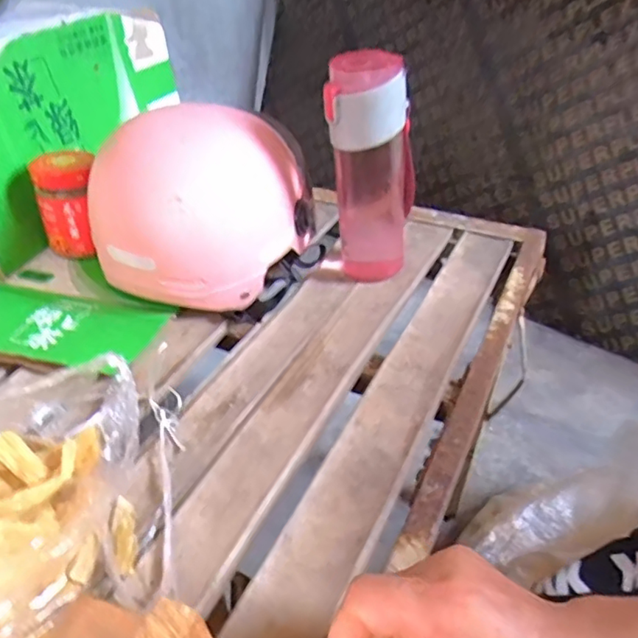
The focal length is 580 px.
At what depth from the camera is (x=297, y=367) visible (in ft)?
1.710

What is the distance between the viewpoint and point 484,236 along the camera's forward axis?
71.2cm

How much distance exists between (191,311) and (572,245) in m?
0.919

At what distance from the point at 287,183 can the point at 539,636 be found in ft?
1.499

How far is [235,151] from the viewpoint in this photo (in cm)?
52.8

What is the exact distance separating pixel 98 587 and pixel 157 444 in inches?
4.49

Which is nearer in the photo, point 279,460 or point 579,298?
point 279,460

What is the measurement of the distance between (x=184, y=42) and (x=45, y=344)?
3.465 feet

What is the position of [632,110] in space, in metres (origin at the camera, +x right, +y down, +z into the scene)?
(0.638, -0.423, 1.172)

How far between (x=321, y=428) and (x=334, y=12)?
4.063ft

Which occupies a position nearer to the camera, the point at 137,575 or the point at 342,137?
the point at 137,575

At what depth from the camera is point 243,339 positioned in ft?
1.851

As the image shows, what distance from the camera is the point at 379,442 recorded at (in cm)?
45.2

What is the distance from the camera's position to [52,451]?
1.253ft

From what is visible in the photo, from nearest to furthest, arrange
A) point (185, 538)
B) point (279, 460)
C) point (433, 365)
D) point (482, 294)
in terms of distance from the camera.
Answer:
point (185, 538) → point (279, 460) → point (433, 365) → point (482, 294)

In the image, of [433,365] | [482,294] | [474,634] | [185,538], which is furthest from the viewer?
[482,294]

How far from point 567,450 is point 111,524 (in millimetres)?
840

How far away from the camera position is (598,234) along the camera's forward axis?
3.930 feet

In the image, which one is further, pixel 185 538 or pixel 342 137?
pixel 342 137

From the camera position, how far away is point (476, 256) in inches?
26.94

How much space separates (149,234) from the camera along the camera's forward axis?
0.520 m

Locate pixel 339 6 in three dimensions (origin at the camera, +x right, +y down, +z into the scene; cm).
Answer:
(4.9, -72.7, 134.2)

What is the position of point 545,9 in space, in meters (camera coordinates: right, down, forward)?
(0.443, -0.606, 1.127)
